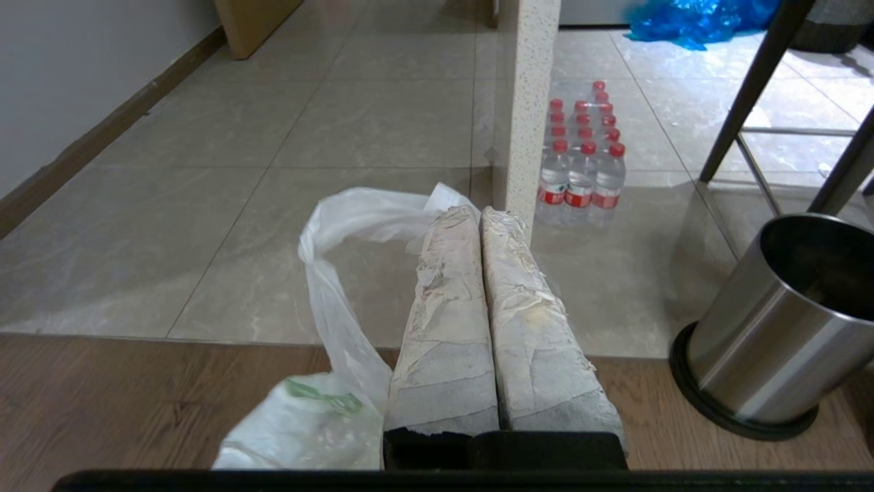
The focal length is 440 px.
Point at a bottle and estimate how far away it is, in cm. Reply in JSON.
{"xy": [556, 166], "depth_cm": 98.3}
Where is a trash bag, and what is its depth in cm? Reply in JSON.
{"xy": [693, 22], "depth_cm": 187.0}
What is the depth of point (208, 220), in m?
1.162
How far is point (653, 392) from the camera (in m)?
0.776
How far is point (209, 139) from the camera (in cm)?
146.7
